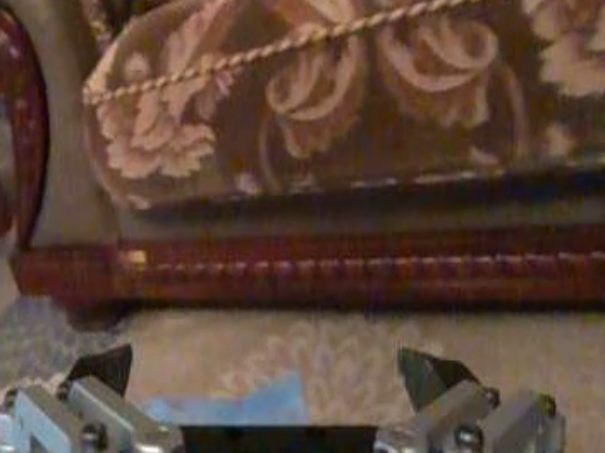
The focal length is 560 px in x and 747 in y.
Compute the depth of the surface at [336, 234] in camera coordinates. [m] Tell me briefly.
Depth: 0.917 m.
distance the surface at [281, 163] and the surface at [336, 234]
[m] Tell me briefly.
Looks like 0.178 m.
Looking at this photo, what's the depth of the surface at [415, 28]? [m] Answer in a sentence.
I'd say 0.693 m.
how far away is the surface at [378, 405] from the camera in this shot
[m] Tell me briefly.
0.881 m from the camera.
